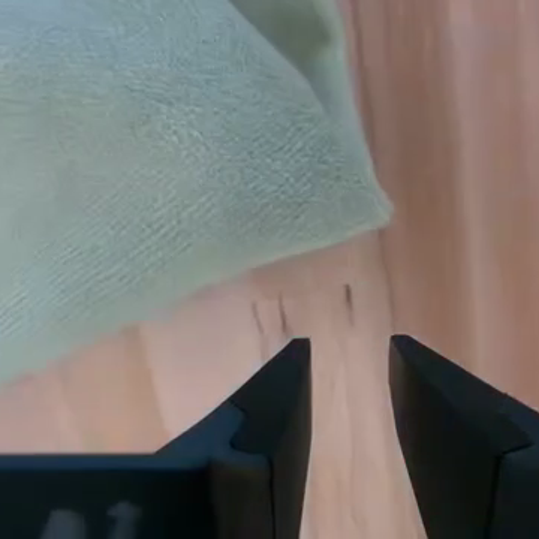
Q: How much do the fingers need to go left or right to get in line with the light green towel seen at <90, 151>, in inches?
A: For the light green towel: 3 in to the left.
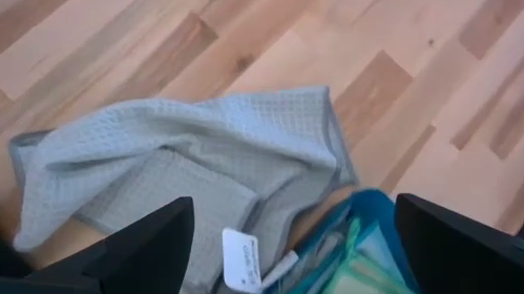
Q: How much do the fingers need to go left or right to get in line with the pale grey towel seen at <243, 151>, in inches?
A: For the pale grey towel: 1 in to the left.
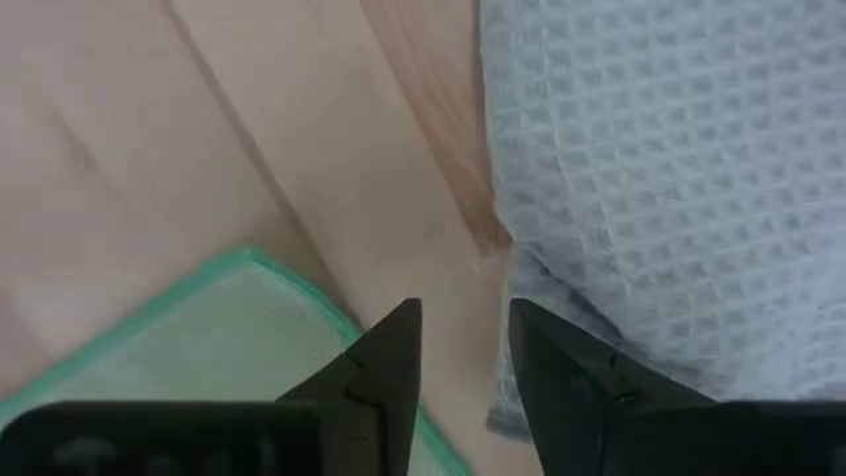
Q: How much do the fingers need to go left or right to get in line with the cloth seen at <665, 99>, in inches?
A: For the cloth seen at <665, 99>: 2 in to the right.
